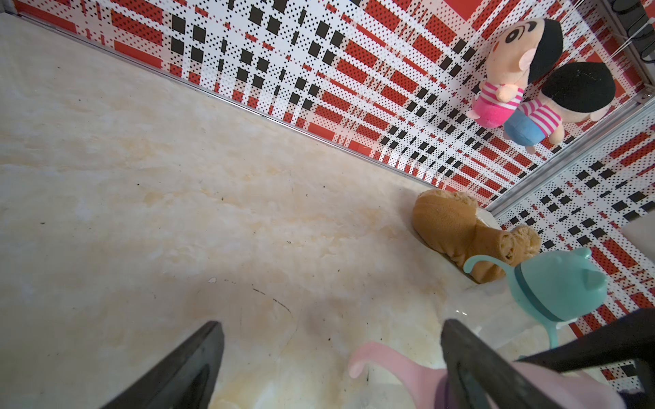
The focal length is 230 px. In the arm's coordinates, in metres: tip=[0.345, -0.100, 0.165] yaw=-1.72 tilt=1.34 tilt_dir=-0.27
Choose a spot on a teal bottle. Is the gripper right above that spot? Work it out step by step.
Teal bottle: pixel (556, 286)
Where the gripper would land: (243, 401)
Error right in the image ~ 0.276 m
Error up in the image ~ 0.090 m
Image right, in the arm's axes = (cos(yaw), sin(yaw)) = (cos(-1.72), sin(-1.72)) = (-0.149, -0.989)
Image up, in the arm's axes = (-sin(yaw), cos(yaw)) = (0.989, -0.149)
Move = error right * image right + error up * image up = 0.276 * (-0.149, -0.989) + 0.090 * (0.989, -0.149) = (0.048, -0.286) m
Goal = tip + move = (0.345, -0.100) + (0.048, -0.286) = (0.393, -0.386) m
Distance to move = sqrt(0.048**2 + (-0.286)**2) = 0.290 m
Lined up (within 0.02 m)? 0.290 >= 0.02, so no
